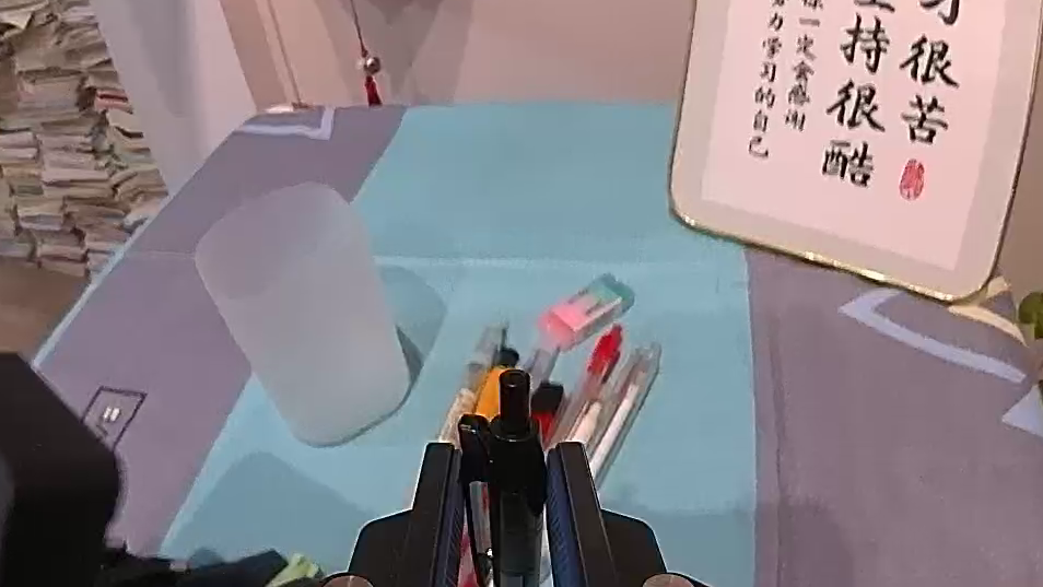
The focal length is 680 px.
Check whether the cup near <340, 353> measures more than 3 centimeters from side to side. (Y/N) Y
From end to end, how long is the cup near <340, 353>? 11.3 centimeters
